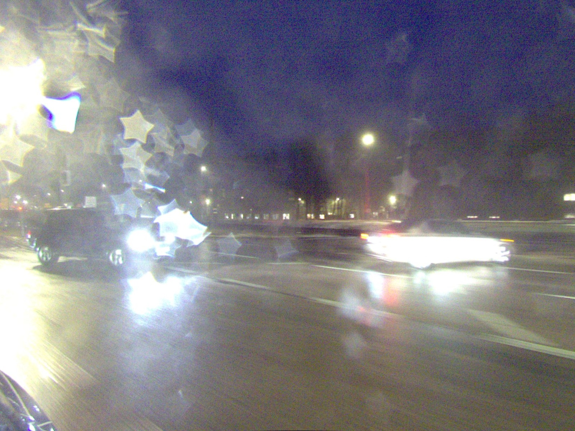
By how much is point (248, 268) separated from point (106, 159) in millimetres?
42872

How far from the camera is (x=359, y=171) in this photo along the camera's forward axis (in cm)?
5775

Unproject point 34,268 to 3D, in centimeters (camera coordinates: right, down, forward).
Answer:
(-737, 151, 1071)

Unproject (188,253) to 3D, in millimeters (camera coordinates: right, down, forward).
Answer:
(-4012, 1511, 14635)

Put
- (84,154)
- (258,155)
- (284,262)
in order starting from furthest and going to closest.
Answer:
(258,155), (84,154), (284,262)

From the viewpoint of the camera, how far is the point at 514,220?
39.5m

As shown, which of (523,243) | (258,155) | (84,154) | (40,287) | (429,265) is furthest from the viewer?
(258,155)

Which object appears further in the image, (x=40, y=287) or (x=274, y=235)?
(x=274, y=235)

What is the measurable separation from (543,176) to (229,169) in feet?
182

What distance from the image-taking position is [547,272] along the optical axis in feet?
30.4

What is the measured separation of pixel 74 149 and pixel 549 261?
48.7 metres

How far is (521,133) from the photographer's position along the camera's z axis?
1777 inches

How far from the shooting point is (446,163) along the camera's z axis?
156 ft

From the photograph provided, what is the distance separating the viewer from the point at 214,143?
30552 millimetres

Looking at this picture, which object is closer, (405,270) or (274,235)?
(405,270)

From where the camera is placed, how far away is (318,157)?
6339 centimetres

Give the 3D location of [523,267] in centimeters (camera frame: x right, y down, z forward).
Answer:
(654, 140, 974)

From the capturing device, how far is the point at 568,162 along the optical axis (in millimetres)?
44850

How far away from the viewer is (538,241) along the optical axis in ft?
58.7

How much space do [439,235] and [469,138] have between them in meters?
41.6

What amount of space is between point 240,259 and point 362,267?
4.61 meters

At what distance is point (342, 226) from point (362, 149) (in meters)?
27.2

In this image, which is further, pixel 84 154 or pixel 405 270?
pixel 84 154
